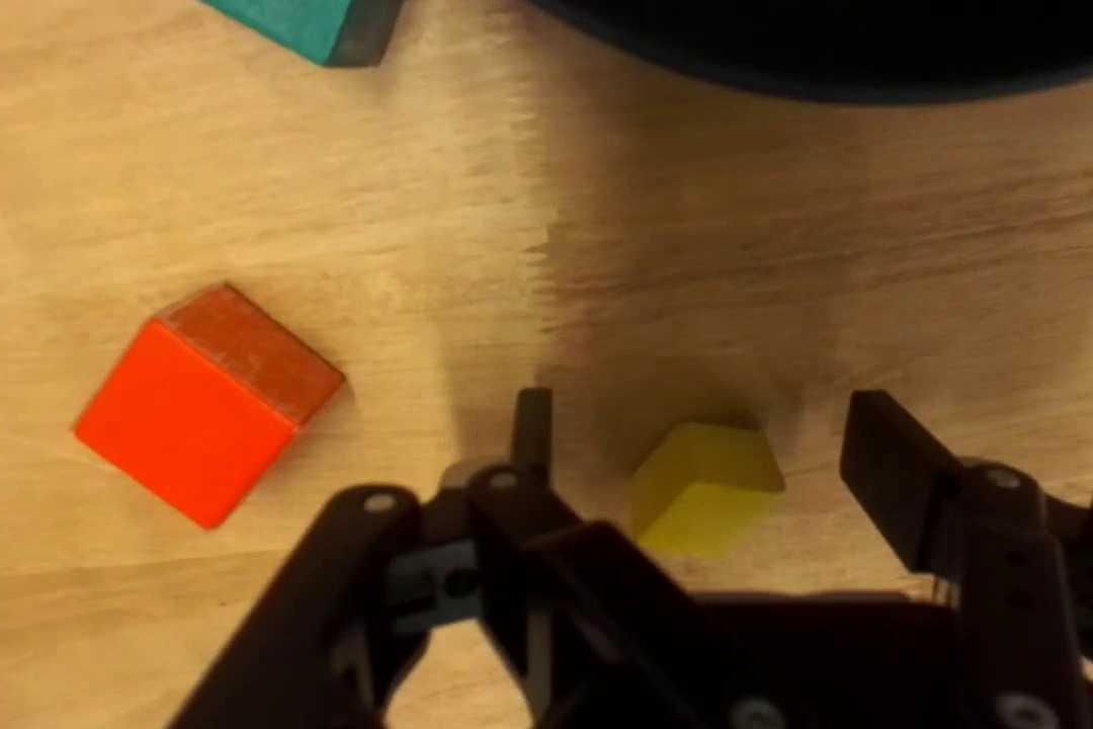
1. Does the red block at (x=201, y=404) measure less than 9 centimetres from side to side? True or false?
true
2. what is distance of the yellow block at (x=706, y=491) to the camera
15.3 centimetres
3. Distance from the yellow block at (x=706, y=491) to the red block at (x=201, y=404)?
10.6 centimetres
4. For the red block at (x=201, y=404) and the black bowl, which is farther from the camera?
the red block
